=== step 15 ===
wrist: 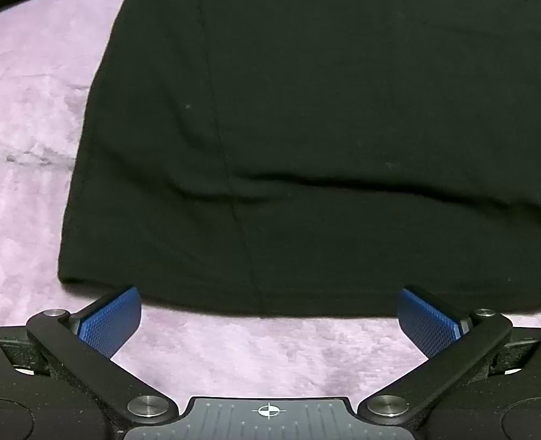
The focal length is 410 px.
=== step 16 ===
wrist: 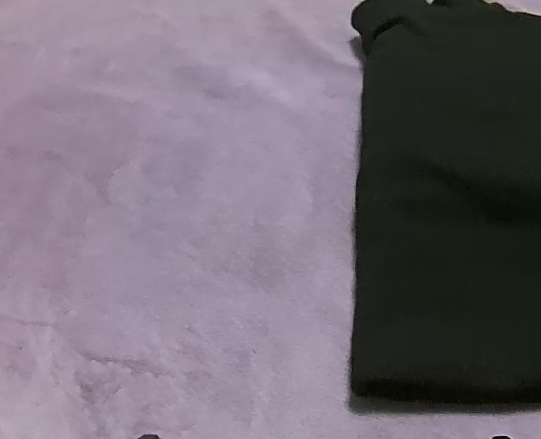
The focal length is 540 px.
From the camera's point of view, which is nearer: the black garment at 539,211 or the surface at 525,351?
surface at 525,351

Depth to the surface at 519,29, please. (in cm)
29.0

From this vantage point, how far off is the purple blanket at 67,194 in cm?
24.4

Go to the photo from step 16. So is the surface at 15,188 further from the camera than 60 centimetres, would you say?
no

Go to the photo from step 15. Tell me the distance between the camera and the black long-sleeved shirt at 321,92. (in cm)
26.3

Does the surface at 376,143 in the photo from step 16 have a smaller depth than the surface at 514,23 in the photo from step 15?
yes

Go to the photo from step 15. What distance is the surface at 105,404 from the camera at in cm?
6.3

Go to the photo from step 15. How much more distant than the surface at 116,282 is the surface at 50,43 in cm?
5.8

